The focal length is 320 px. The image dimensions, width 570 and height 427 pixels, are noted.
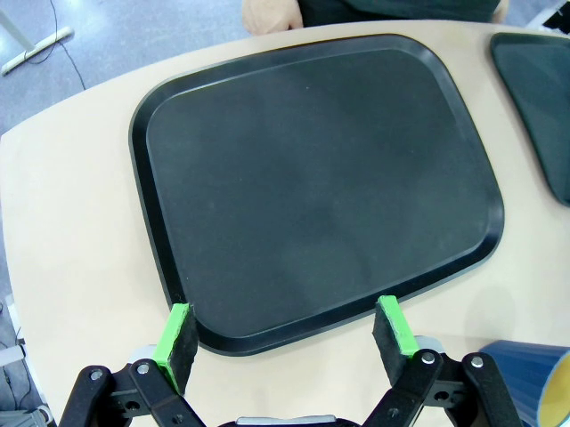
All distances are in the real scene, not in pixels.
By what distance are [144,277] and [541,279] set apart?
44.0 centimetres

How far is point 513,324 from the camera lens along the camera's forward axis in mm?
287

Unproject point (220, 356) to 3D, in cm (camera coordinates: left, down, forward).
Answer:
(5.6, 12.1, 26.2)

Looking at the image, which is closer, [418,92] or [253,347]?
[253,347]

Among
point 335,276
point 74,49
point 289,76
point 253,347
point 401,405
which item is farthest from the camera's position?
point 74,49

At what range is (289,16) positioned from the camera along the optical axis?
1.300 ft

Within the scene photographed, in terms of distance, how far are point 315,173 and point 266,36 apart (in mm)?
163

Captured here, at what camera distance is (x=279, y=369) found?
26.4 cm

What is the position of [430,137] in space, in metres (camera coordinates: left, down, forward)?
(-0.152, -0.084, 0.304)

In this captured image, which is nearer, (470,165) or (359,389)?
(359,389)

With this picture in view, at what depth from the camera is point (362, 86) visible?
1.001ft

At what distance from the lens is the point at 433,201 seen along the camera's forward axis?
0.963 ft

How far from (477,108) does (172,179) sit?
0.347 metres

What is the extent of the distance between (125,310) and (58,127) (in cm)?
20.6

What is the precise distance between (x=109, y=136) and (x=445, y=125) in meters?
0.348

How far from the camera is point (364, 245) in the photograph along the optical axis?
0.925ft

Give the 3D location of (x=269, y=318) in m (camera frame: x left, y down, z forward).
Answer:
(0.012, 0.085, 0.267)

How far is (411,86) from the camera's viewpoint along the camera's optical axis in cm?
31.1

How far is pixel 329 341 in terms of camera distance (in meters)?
0.271

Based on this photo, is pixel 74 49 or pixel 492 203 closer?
pixel 492 203

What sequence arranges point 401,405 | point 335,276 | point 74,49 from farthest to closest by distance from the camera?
1. point 74,49
2. point 335,276
3. point 401,405

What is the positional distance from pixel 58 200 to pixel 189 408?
0.940 ft

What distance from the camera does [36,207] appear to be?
264 mm
